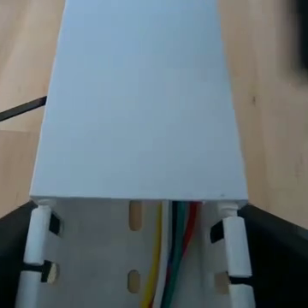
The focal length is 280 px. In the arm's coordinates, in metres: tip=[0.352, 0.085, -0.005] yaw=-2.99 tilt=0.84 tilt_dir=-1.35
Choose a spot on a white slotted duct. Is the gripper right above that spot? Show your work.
White slotted duct: pixel (98, 255)
Where the gripper would land: (139, 205)
Offset right in the picture ~ -0.018 m
Offset up in the picture ~ -0.017 m
Picture right, in the arm's axes = (cos(yaw), sin(yaw)) = (cos(-2.99), sin(-2.99)) = (-0.989, -0.151)
Picture up, in the arm's axes = (-sin(yaw), cos(yaw)) = (0.151, -0.989)
Move = offset right * picture right + offset up * picture up = -0.018 * (-0.989, -0.151) + (-0.017) * (0.151, -0.989) = (0.015, 0.020) m
New position = tip + move = (0.352, 0.085) + (0.015, 0.020) = (0.367, 0.105) m
Length of the move = sqrt(0.015**2 + 0.020**2) = 0.025 m
Lined up (within 0.02 m)? 0.025 >= 0.02, so no
